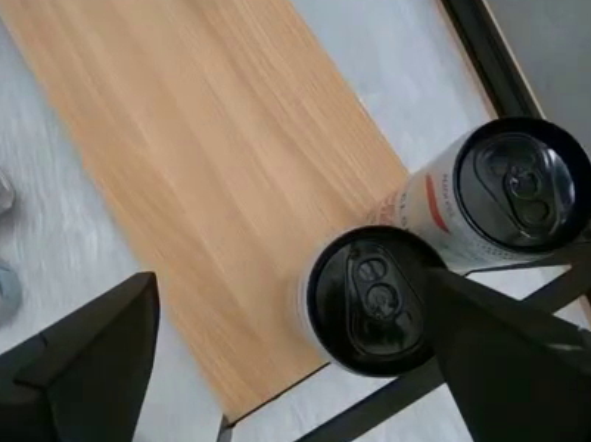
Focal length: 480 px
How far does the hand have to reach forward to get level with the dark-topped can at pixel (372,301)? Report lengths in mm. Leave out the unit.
55
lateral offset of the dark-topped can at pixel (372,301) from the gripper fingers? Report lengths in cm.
right 3.6
